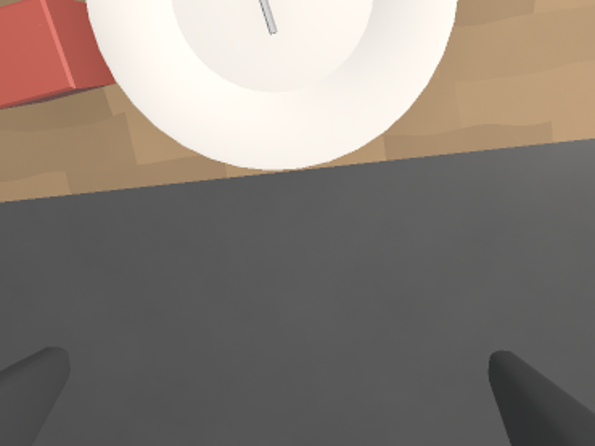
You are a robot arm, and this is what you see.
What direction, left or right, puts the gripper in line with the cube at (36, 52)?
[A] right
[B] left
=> B
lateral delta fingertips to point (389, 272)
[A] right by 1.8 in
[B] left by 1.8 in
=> A
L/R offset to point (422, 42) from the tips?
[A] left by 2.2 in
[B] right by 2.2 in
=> B
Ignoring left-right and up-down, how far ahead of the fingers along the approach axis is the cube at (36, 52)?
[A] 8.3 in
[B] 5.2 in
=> B
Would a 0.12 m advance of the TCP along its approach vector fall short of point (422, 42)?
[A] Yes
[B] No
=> A
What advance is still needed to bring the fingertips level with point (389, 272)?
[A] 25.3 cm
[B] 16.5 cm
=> B
